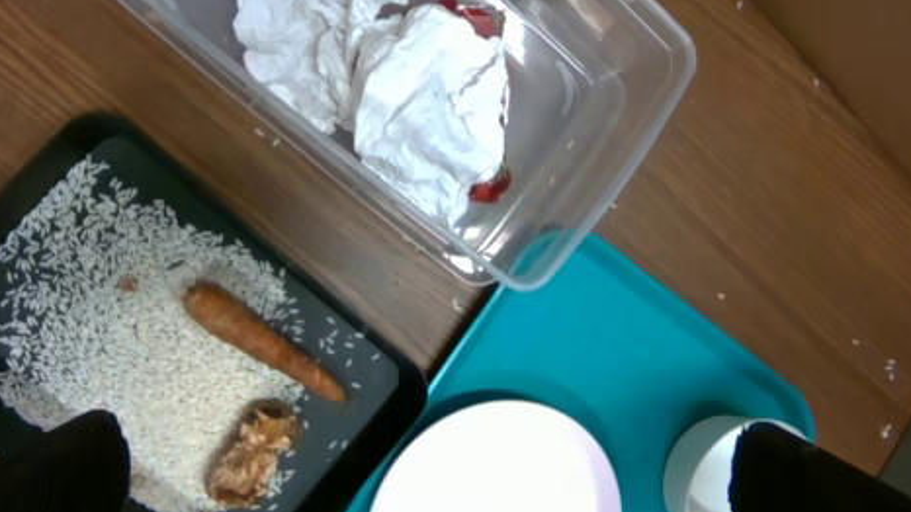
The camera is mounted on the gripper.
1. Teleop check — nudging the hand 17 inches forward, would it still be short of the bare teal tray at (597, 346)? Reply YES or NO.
NO
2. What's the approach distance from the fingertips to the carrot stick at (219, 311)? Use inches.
Approximately 9.8 inches.
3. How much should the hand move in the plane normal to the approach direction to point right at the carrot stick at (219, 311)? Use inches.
The alignment correction needed for the carrot stick at (219, 311) in the gripper's frame is 5.1 inches left and 5.7 inches down.
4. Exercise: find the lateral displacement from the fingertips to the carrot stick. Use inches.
About 5.1 inches left, I think.
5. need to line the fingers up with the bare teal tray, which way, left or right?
Right, that's it.
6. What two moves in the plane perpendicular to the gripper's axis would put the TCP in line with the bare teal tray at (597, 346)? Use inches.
The gripper should go 4.8 inches right and 8.6 inches down.
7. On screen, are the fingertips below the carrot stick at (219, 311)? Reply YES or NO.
YES.
